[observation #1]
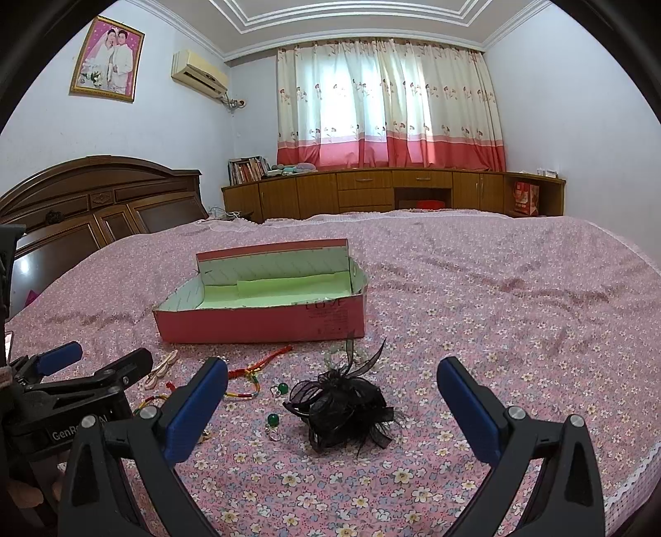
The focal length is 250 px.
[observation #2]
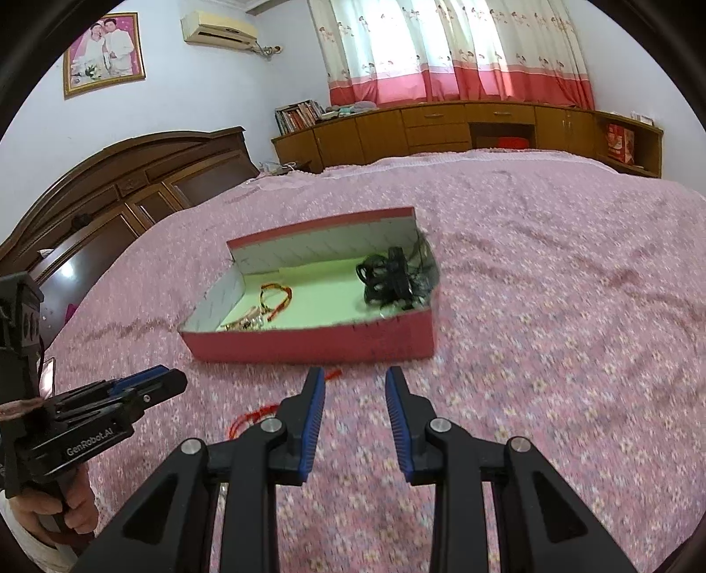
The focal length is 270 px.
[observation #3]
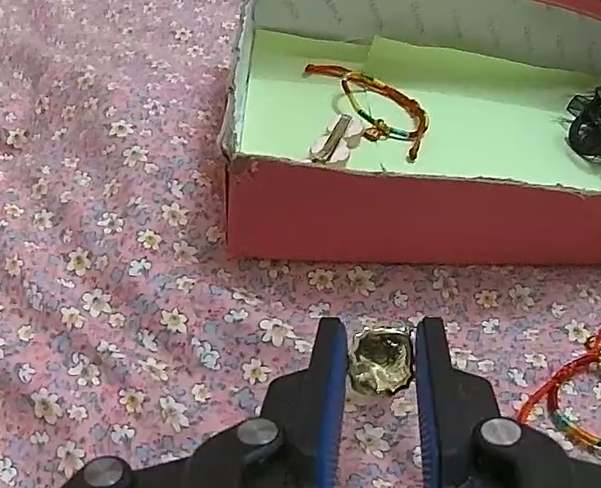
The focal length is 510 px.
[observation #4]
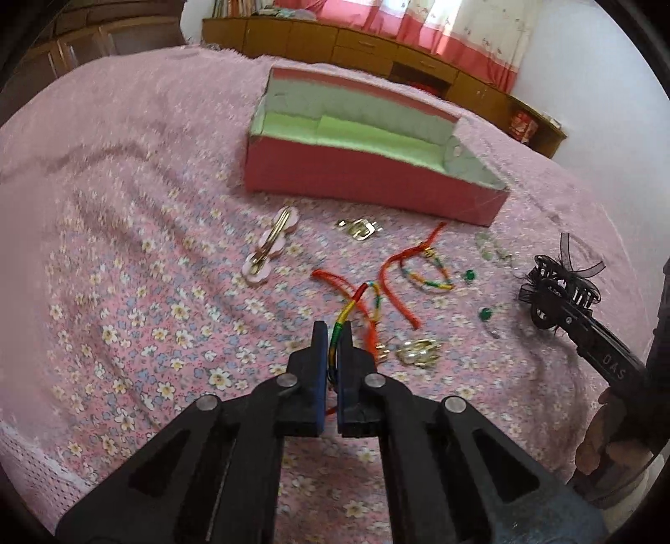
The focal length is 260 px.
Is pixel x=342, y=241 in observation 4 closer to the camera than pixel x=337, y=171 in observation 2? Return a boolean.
True

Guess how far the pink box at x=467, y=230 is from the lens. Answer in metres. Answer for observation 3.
0.18 meters

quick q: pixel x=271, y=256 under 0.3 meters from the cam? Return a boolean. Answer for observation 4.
True

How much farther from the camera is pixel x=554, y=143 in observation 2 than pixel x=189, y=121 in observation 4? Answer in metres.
1.22 meters

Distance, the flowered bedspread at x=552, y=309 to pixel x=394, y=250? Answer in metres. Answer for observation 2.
0.18 meters

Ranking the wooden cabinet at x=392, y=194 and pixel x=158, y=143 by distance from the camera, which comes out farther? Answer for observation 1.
The wooden cabinet at x=392, y=194

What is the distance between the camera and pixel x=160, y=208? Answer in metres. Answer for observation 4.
0.16 meters

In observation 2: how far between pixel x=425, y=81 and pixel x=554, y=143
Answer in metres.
1.20 meters

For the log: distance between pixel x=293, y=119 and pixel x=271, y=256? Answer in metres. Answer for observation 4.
0.22 meters

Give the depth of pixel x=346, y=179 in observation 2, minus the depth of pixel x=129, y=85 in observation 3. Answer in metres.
0.73 meters

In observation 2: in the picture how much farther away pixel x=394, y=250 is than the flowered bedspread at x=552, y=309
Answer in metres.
0.10 meters

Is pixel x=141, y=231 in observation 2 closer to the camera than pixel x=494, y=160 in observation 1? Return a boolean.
True

